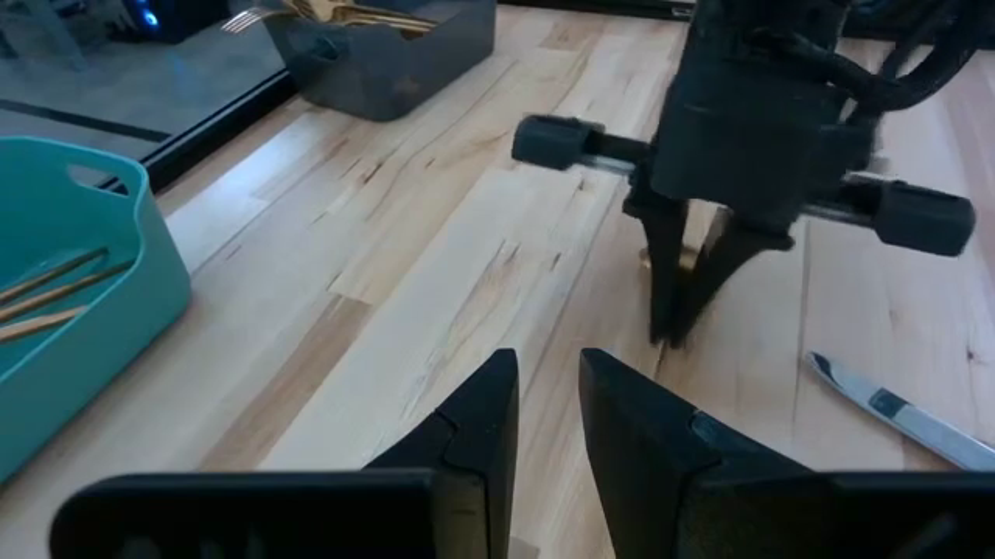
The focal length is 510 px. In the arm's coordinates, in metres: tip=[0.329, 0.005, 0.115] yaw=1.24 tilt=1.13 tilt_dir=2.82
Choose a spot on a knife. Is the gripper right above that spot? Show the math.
Knife: at (935, 434)
Where the gripper would land: (536, 553)
Error right in the image ≈ 0.174 m
Error up in the image ≈ 0.043 m
Image right, in the arm's axes = (cos(yaw), sin(yaw)) = (cos(1.24), sin(1.24)) = (0.325, 0.946)
Image up, in the arm's axes = (-sin(yaw), cos(yaw)) = (-0.946, 0.325)
Move = error right × image right + error up × image up = 0.174 × (0.325, 0.946) + 0.043 × (-0.946, 0.325) = (0.016, 0.179) m
New position = tip + move = (0.329, 0.005) + (0.016, 0.179) = (0.345, 0.184) m
Distance to move = √(0.016² + 0.179²) = 0.180 m
Lined up (within 0.02 m)? 0.180 ≥ 0.02, so no
